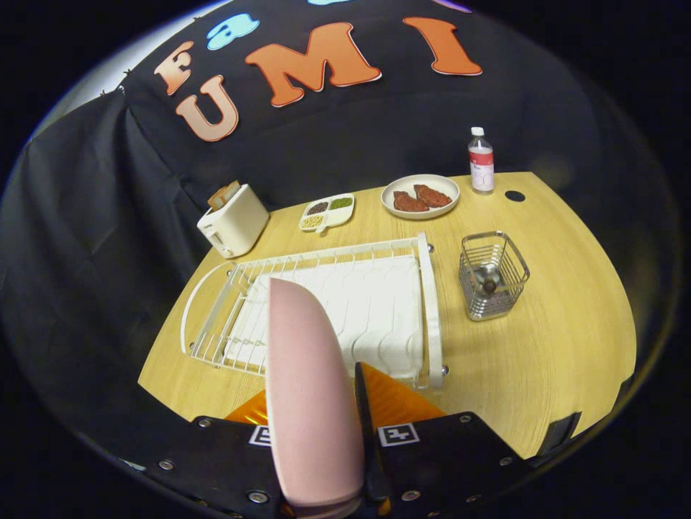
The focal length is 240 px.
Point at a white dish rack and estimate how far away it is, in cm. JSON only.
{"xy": [369, 280], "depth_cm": 40.7}
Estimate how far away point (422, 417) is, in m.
0.077
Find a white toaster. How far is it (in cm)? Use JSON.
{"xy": [231, 225], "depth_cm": 57.1}
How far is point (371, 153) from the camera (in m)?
0.625
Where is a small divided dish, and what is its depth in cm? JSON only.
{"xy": [327, 211], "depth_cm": 63.7}
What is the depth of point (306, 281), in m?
0.461
